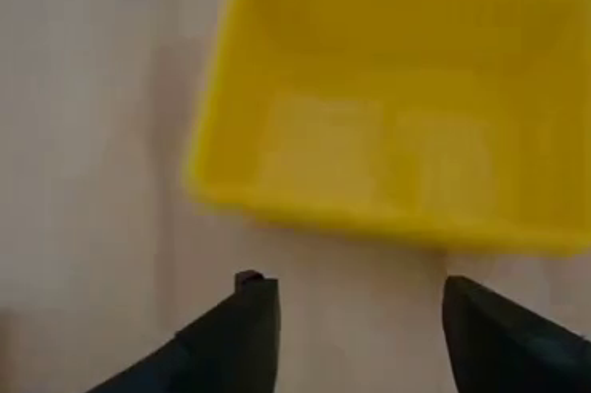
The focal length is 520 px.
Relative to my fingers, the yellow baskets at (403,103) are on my right.
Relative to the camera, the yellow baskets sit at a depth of 28 centimeters.
